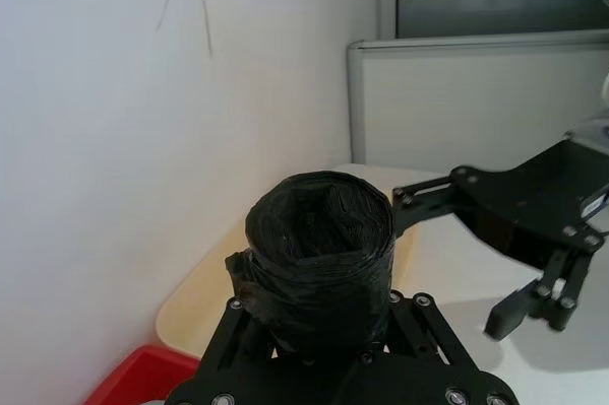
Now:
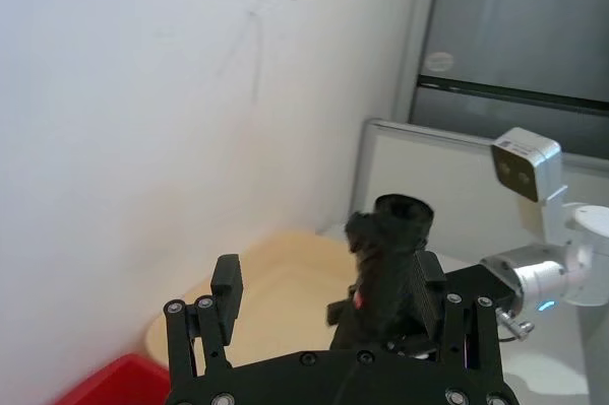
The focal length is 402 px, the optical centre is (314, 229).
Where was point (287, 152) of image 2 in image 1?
[265, 99]
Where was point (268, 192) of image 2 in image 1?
[255, 147]
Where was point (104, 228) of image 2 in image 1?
[75, 226]
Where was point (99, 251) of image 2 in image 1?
[76, 251]
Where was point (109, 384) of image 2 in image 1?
[129, 378]
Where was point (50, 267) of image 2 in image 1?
[25, 280]
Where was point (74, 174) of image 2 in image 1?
[19, 176]
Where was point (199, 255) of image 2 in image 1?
[194, 229]
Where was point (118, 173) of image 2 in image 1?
[72, 163]
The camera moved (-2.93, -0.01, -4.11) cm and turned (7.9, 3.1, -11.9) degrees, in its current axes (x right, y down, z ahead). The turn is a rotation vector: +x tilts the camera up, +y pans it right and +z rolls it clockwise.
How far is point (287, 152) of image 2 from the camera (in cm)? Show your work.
Match in image 1: (265, 99)
Lens distortion: small
Corrected for the turn = (265, 99) rotated by (-7.9, -3.1, 11.9) degrees = (267, 148)
Parallax in x = 267 - 287 = -20 px
Pixels from centre = 267 - 314 = -47 px
Depth = (focal length * move right - pixels from centre * move ahead) / parallax = (402 * (-2.93) - (-47) * (-4.11)) / (-20) = (-1177.86 - 193.17) / (-20) = -1371.03 / (-20) = 68.6 cm
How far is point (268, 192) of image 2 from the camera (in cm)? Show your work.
Match in image 1: (255, 147)
Lens distortion: small
Corrected for the turn = (255, 147) rotated by (-7.9, -3.1, 11.9) degrees = (246, 190)
Parallax in x = 246 - 268 = -22 px
Pixels from centre = 246 - 314 = -68 px
Depth = (focal length * move right - pixels from centre * move ahead) / parallax = (402 * (-2.93) - (-68) * (-4.11)) / (-22) = (-1177.86 - 279.48) / (-22) = -1457.34 / (-22) = 66.2 cm
